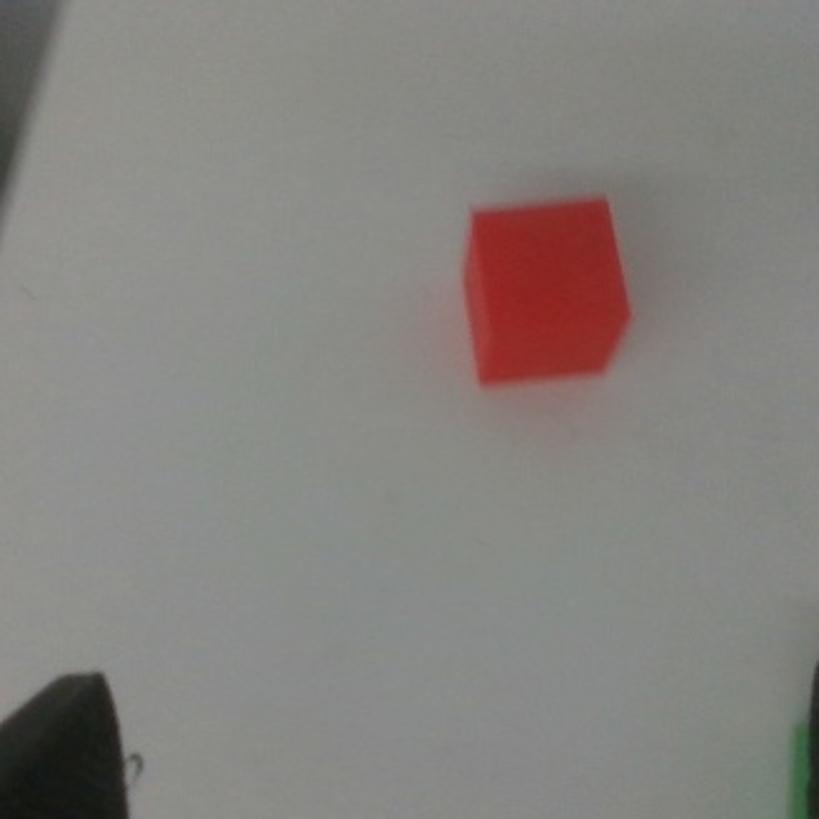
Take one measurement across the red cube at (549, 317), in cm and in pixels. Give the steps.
True size ≈ 6.7 cm
Endpoints: (535, 204), (557, 380)
Apparent size = √((557 - 535)² + (380 - 204)²) = 177 px
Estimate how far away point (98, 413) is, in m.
0.42
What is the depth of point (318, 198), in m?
0.46
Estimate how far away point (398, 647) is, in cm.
39.4
